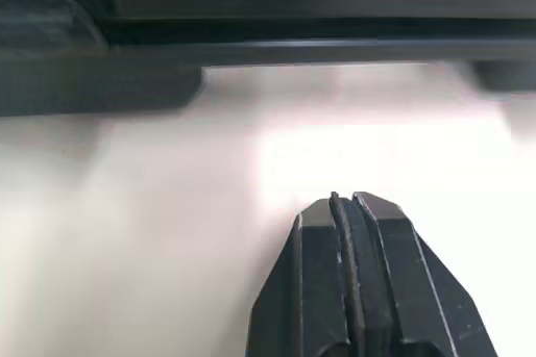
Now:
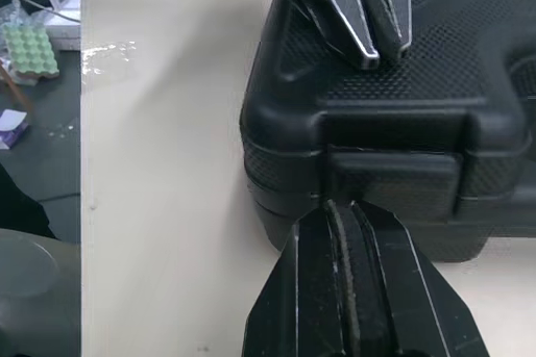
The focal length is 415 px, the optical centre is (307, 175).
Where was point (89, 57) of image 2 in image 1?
out of view
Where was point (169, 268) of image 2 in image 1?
out of view
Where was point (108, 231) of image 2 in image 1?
out of view
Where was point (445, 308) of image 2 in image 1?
on the gripper
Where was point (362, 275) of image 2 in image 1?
on the gripper
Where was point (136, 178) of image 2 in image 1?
out of view
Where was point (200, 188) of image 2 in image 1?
out of view
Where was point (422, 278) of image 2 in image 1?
on the gripper
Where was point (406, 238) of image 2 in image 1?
on the gripper
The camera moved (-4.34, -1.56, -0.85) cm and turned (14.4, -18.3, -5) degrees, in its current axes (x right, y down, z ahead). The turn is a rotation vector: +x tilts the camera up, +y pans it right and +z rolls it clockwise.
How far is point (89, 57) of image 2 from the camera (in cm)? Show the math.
In image 1: out of view, so can't triangulate
Estimated depth: about 22.6 cm
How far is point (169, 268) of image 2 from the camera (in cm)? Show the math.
In image 1: out of view, so can't triangulate
Estimated depth: about 13.5 cm
